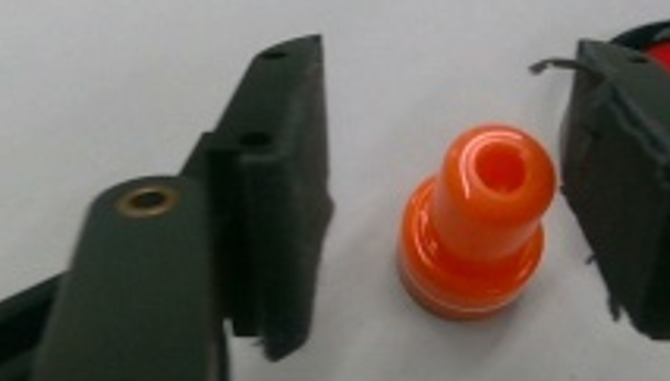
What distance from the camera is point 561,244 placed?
5.33 inches

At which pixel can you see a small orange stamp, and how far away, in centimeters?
(479, 221), 9.9 centimeters

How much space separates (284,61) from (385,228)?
0.048 m

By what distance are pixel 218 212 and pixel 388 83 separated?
0.082 m

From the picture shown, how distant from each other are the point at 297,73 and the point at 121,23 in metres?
0.082

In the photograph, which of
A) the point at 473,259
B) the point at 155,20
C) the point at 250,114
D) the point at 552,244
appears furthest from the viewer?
the point at 155,20

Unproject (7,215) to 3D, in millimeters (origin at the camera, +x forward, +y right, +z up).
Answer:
(138, -63, -5)

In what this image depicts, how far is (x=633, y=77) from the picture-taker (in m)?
0.094

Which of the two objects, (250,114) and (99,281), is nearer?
(99,281)

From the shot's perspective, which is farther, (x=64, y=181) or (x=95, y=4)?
(x=95, y=4)

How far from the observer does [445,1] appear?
0.552ft

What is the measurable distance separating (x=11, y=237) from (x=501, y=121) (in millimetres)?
102

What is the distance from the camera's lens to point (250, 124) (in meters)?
0.086

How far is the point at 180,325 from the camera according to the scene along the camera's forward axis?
2.38 inches

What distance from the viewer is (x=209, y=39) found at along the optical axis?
0.161 meters

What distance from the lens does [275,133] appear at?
0.273 ft

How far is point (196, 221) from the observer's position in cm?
7.4

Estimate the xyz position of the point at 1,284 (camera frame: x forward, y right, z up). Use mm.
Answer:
(131, -60, -17)
